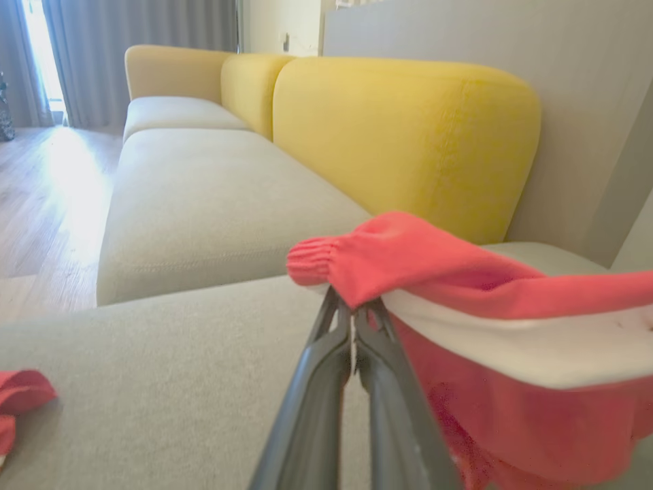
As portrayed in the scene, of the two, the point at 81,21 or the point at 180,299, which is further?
the point at 81,21

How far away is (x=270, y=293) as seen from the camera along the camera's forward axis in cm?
42.8

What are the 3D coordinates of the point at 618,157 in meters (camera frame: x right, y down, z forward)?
(0.580, -0.176, 0.611)

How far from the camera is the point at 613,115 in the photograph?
612 mm

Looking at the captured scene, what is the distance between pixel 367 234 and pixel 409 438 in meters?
0.051

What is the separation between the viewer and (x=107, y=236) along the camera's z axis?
24.87 inches

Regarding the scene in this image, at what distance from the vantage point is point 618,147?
610mm

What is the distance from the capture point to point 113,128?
3.095 m

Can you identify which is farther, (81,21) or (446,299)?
(81,21)

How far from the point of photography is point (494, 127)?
649 mm

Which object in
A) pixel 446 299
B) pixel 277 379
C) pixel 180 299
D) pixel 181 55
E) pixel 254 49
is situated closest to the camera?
pixel 446 299

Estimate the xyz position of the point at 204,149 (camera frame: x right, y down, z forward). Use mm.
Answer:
(-385, -303, 1095)

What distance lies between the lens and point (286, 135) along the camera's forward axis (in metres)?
1.413

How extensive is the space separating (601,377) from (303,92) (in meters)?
1.272

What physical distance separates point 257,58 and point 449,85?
4.928 ft

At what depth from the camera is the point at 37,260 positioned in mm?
1135

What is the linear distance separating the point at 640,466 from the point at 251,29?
129.68 inches

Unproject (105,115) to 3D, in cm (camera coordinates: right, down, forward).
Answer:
(-197.2, -116.0, 310.6)

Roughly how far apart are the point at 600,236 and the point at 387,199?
51.5cm

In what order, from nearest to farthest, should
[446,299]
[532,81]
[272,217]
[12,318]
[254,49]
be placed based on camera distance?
[446,299] < [272,217] < [532,81] < [12,318] < [254,49]

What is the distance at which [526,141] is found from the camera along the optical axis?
70.0cm

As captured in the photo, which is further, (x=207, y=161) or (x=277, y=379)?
(x=207, y=161)

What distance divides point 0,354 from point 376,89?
2.700 ft
